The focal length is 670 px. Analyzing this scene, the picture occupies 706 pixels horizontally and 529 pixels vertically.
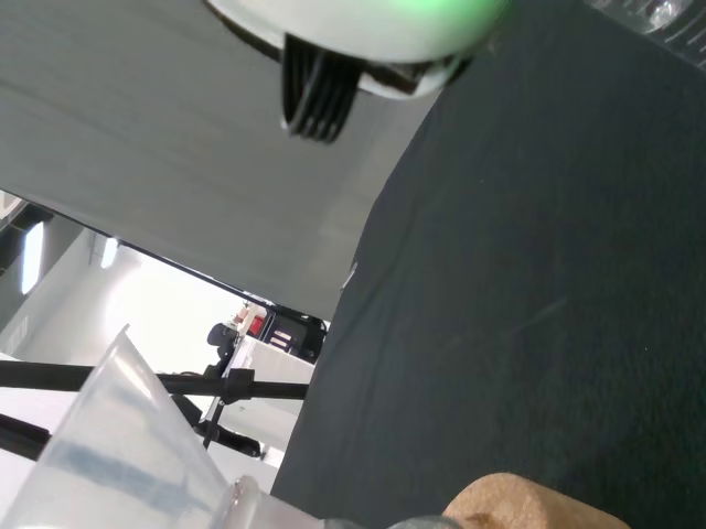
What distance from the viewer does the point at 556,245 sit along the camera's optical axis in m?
0.279

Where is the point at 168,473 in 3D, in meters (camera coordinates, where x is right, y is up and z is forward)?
(-0.037, -0.042, 0.135)

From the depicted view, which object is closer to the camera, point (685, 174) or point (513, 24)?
point (685, 174)

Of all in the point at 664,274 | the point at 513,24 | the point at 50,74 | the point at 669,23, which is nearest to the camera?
the point at 669,23

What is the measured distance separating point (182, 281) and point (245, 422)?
256.3 centimetres

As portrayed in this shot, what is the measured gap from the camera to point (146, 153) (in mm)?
1713

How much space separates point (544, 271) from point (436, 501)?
0.105 metres

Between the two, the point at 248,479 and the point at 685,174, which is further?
the point at 685,174

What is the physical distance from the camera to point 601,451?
18.7cm

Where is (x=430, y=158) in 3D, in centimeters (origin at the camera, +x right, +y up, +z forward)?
(7.5, 10.8, 67.5)

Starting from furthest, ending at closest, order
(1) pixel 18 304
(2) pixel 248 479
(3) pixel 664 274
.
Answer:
(1) pixel 18 304
(3) pixel 664 274
(2) pixel 248 479

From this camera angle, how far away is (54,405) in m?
2.337

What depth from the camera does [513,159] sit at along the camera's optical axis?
0.395 meters

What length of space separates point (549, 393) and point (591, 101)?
6.14 inches

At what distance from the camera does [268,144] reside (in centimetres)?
153.5

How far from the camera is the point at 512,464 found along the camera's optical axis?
231 mm

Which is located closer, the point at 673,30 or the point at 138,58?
the point at 673,30

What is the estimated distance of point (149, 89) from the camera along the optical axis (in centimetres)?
149.8

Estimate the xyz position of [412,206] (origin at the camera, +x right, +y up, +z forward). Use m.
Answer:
(0.055, 0.057, 0.653)

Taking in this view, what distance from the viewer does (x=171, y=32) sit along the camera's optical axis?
1.329m

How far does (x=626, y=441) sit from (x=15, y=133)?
1.921 m

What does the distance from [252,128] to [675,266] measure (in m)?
1.382

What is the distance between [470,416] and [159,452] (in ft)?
0.569
